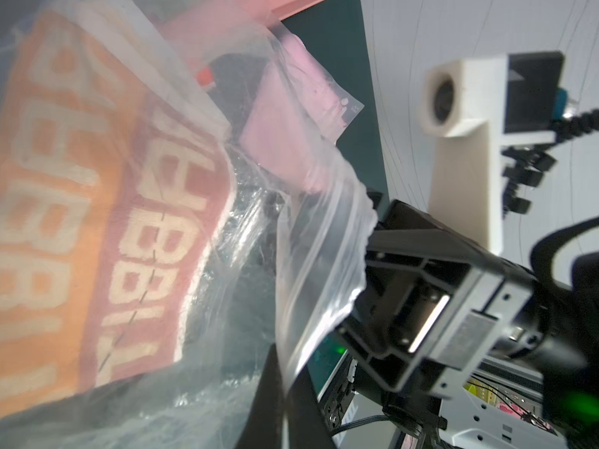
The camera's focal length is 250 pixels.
Determine whether point (113, 350) is positioned at a distance of less than 14 centimetres from the camera. -> No.
How far back from the lens is point (78, 191)? Measure in cm. Reply in plain English. -> Roughly 14.7 centimetres.
So how far away from us is point (269, 373) in this picture? Measure in cm. Reply in plain English. -> Depth: 7.9 centimetres.
Which of these two is further from the camera: point (95, 341), point (160, 316)? Reply in plain English. -> Point (160, 316) sits farther back.
Which one is farther, camera-wise: point (79, 246) or point (339, 379)? Reply in plain English. -> Point (339, 379) is deeper.
Distance, point (269, 373) to point (339, 379)? Measure in cm. Reply in plain English. -> Somewhere around 41.6 centimetres.
